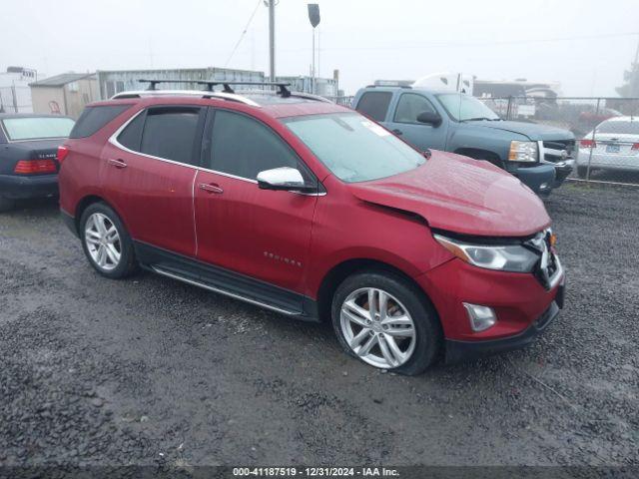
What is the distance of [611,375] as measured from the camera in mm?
3383

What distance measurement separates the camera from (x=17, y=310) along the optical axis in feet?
14.2

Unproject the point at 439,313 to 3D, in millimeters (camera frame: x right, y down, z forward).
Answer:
(718, 444, 3059)

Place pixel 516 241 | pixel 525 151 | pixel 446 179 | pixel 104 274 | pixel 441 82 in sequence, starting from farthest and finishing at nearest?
pixel 441 82
pixel 525 151
pixel 104 274
pixel 446 179
pixel 516 241

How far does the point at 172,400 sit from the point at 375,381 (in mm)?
1272

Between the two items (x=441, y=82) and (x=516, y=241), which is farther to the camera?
(x=441, y=82)

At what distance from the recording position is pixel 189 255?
417 cm

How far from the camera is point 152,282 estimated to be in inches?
193

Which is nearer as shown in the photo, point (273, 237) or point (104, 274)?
point (273, 237)

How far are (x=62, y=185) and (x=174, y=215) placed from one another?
1.74 meters

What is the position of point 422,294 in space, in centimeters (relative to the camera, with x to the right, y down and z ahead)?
(63, 34, 313)

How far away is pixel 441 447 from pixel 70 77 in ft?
92.4

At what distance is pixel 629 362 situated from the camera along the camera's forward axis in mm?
3531

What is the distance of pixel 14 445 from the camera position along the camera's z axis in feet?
8.93

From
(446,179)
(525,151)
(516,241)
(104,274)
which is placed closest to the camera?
(516,241)

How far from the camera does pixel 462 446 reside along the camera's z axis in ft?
9.00

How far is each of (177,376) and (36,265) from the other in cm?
298

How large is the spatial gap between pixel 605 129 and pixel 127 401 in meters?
10.7

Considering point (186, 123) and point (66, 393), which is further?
point (186, 123)

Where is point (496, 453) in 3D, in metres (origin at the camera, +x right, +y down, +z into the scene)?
(0.93, 1.12, 2.69)

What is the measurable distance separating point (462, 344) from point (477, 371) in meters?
0.50

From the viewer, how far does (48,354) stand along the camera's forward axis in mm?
3605

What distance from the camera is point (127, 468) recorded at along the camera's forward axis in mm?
2576
